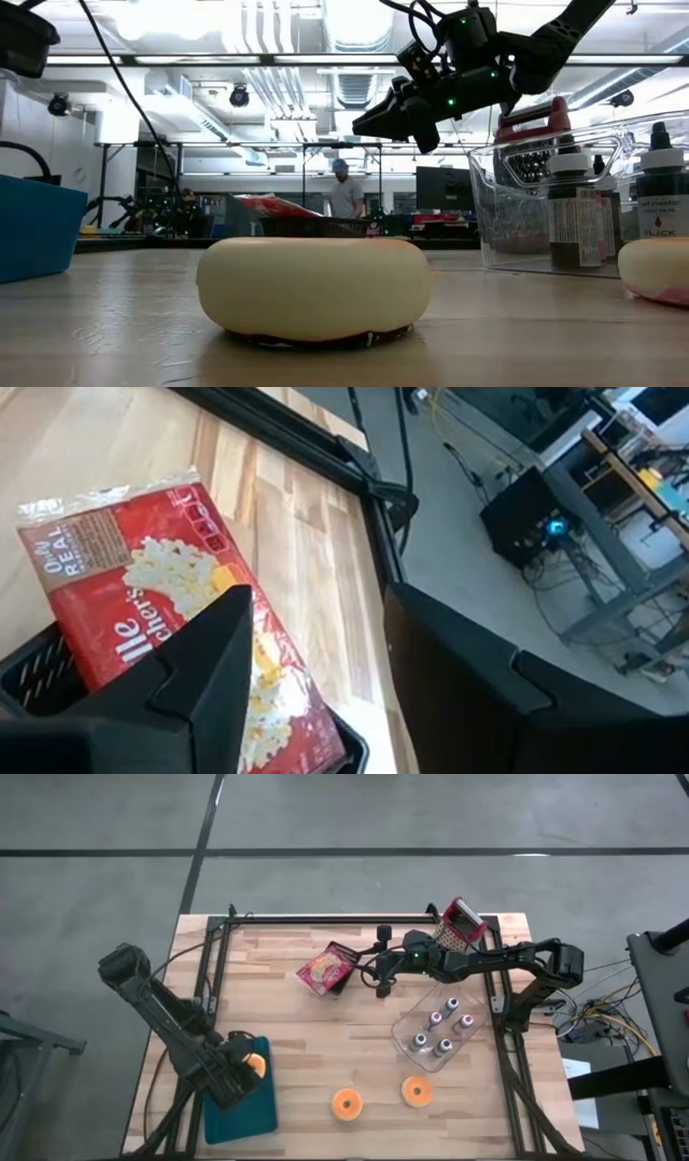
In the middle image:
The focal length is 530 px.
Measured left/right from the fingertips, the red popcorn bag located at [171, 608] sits 6 cm to the left.
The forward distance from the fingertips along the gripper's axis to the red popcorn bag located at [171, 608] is 11 cm.
